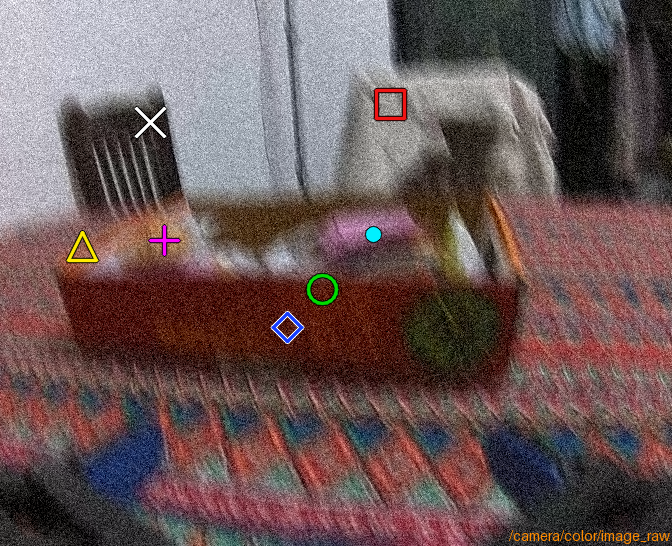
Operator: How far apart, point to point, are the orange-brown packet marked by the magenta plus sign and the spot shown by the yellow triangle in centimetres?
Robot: 38.3 cm
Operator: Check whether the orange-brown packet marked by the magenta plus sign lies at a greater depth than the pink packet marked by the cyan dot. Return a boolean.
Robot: true
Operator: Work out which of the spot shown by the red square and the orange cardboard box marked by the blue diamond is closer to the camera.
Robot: the orange cardboard box marked by the blue diamond
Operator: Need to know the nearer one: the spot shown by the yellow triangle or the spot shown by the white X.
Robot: the spot shown by the yellow triangle
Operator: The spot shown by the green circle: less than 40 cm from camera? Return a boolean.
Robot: true
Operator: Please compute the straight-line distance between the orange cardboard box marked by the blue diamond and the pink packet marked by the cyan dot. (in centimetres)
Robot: 7.9 cm
